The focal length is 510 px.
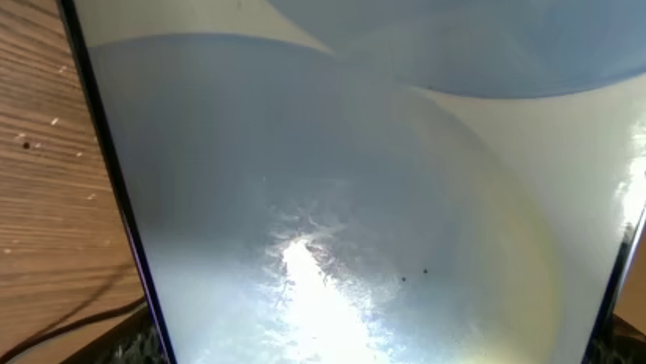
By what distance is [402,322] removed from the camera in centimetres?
8.4

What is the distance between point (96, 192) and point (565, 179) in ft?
0.594

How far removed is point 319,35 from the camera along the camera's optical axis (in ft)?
0.201

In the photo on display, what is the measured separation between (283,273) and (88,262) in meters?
0.195

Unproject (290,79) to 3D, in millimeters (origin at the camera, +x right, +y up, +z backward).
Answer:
(-4, 13, -65)

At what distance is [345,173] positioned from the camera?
0.234 ft

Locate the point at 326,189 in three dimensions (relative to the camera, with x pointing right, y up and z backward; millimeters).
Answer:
(1, -1, -73)

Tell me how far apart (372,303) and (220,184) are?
31 millimetres

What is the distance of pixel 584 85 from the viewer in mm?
59

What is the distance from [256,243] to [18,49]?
0.326 ft

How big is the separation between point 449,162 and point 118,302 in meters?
0.273

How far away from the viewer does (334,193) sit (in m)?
0.073

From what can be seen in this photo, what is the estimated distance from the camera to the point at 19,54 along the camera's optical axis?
140 mm

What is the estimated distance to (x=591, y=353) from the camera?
0.264 feet

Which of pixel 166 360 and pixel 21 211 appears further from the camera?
pixel 21 211

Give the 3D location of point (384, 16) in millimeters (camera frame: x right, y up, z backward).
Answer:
(7, 20, -59)

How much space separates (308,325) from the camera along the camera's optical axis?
88mm

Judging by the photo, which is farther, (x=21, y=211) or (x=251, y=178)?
(x=21, y=211)

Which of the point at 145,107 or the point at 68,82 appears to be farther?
the point at 68,82

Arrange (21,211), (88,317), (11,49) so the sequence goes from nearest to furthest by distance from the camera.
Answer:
1. (11,49)
2. (21,211)
3. (88,317)

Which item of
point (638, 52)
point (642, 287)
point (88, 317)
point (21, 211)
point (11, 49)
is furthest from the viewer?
point (642, 287)

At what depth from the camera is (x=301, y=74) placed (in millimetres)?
64

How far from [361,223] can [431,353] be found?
0.029 m
